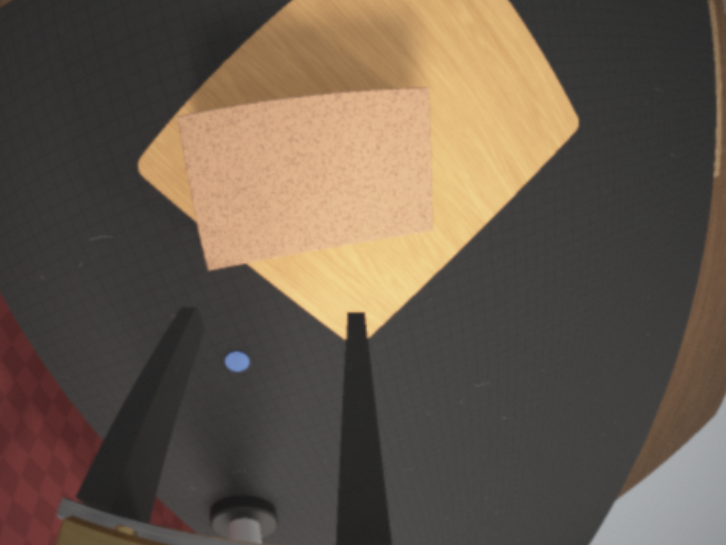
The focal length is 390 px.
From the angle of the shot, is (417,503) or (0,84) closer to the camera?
(0,84)

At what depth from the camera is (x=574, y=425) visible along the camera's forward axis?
0.56m

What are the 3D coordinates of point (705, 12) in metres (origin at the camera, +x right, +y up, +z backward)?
(0.477, 0.363, -0.312)

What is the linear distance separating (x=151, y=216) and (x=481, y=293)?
1.008 feet

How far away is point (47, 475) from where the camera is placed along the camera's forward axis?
0.40 meters

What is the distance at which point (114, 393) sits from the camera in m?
0.32

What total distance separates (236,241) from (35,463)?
522 mm

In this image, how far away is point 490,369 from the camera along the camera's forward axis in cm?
43.1

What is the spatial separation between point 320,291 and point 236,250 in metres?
0.11

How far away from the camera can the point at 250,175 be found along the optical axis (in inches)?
8.72

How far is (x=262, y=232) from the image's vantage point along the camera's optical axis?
238mm

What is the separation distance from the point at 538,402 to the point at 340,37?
501 millimetres

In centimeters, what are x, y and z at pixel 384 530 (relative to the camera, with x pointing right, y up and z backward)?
(0.4, -5.2, -6.7)

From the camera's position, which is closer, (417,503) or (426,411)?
(426,411)

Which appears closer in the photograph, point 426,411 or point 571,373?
point 426,411

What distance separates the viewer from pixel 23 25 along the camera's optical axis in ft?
0.57

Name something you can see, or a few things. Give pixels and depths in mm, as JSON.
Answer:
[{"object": "box", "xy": [309, 172], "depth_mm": 230}, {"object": "coin", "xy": [236, 361], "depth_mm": 335}]

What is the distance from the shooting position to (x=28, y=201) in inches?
9.03
